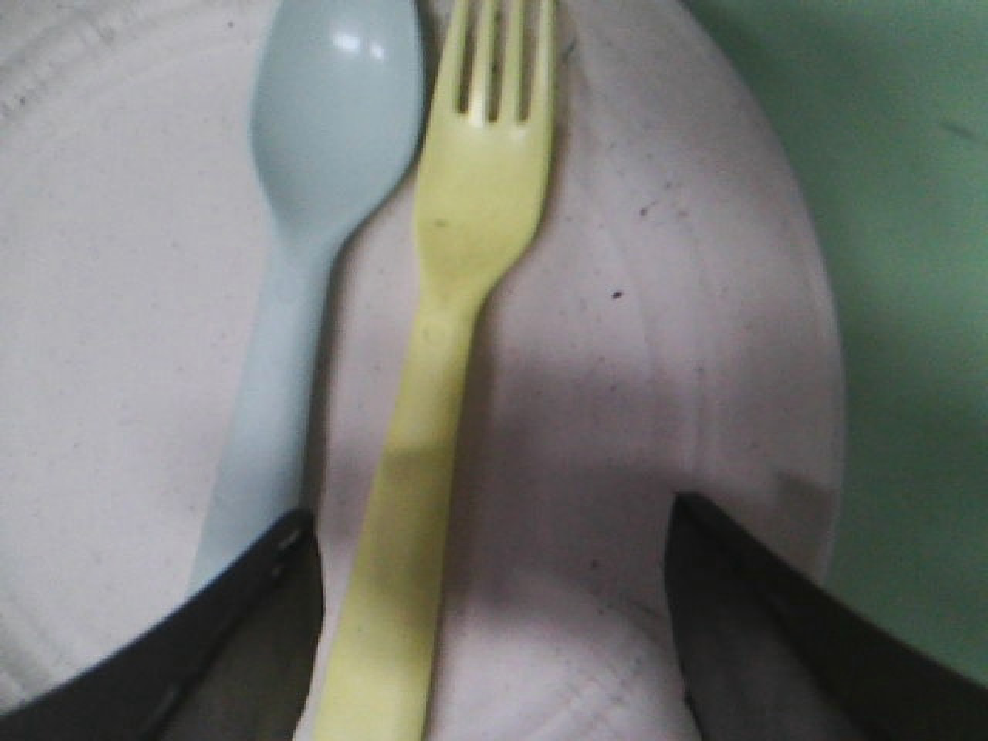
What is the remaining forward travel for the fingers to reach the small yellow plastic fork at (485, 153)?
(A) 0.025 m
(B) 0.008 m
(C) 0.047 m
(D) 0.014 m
C

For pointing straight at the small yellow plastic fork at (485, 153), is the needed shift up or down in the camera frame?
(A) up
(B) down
A

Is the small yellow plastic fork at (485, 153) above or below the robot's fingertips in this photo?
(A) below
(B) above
B

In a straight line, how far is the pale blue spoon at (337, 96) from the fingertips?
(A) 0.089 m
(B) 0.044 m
A

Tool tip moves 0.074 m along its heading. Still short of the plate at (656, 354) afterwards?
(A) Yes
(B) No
B

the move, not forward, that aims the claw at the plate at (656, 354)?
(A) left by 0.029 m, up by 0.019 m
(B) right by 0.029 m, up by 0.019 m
B

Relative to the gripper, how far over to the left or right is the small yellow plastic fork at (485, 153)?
Left by 0.004 m

